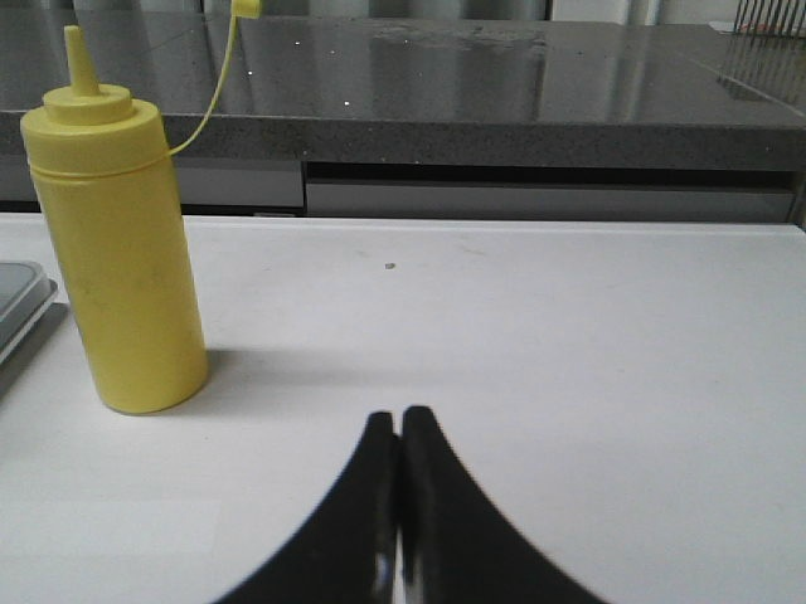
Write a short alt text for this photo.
Yellow squeeze bottle on a white surface
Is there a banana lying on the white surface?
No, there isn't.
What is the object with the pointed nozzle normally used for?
Squeezing out sauce, such as mustard
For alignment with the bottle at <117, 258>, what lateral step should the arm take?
14 centimeters to the left
